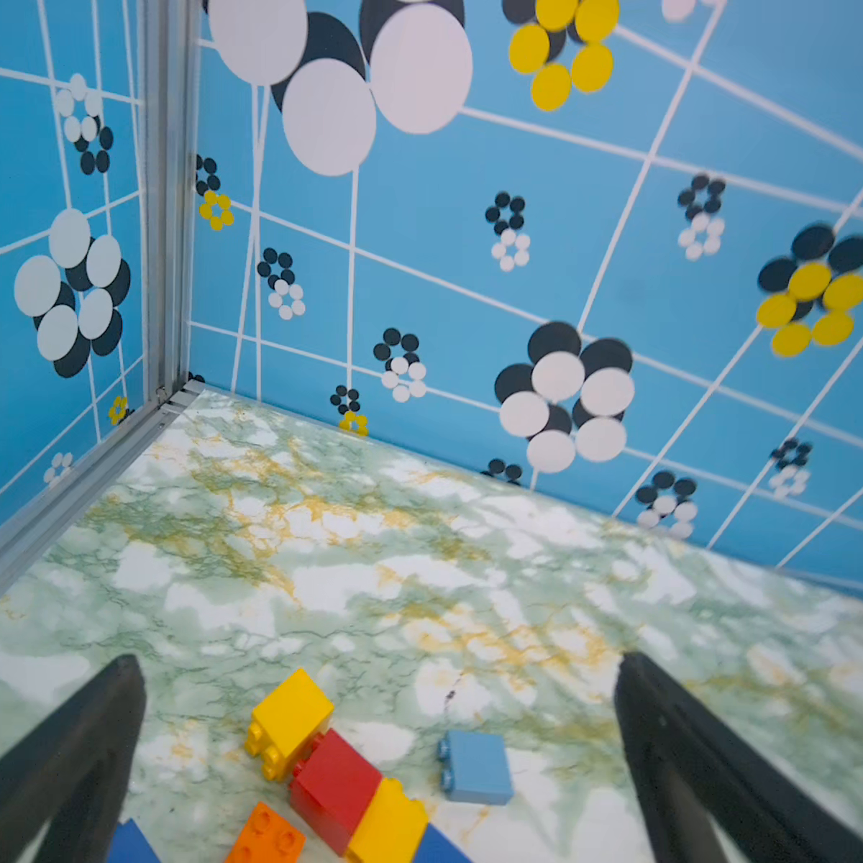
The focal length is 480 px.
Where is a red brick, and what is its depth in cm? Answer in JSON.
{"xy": [336, 776], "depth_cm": 26.6}
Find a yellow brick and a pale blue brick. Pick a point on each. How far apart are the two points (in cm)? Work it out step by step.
Yellow brick: pixel (293, 717), depth ≈ 28.5 cm
Pale blue brick: pixel (476, 766), depth ≈ 30.1 cm
Gap across the image ≈ 11.8 cm
Depth gap = 30.1 − 28.5 = 1.6 cm
Distance = √(gap across the image² + depth gap²) = √(11.8² + 1.6²) = 11.9 cm
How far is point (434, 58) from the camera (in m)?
0.427
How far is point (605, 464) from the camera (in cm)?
58.4
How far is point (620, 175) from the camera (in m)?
0.443
